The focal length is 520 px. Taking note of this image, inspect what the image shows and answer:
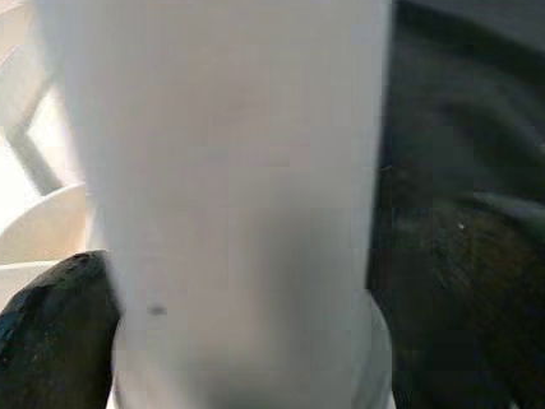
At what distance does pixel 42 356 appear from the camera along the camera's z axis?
0.217ft

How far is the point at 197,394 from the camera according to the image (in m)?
0.063

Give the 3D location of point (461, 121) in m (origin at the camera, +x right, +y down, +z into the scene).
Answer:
(0.095, -0.042, 0.269)

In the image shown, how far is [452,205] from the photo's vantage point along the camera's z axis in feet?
0.314

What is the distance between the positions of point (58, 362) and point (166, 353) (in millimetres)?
18

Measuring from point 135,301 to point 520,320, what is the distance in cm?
5.5

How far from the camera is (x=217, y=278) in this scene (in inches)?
2.20

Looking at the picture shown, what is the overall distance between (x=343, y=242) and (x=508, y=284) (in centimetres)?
3.4

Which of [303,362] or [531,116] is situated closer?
[303,362]

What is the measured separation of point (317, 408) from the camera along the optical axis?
65 mm

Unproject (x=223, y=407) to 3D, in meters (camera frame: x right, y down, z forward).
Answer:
(-0.006, 0.024, 0.062)

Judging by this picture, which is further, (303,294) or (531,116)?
(531,116)

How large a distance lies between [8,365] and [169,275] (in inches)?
0.98

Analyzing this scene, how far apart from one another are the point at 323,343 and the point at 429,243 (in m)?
0.048

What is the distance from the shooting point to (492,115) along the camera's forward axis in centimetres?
28.0

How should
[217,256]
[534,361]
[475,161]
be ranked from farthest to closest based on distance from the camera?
[475,161]
[534,361]
[217,256]

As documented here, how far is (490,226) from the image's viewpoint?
0.086m

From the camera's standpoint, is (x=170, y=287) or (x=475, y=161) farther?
(x=475, y=161)

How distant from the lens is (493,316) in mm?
84

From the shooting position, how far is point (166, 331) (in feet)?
0.201

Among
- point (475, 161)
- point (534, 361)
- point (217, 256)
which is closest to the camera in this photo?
point (217, 256)

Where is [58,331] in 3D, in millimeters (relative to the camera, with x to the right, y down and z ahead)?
(-29, 17, 69)
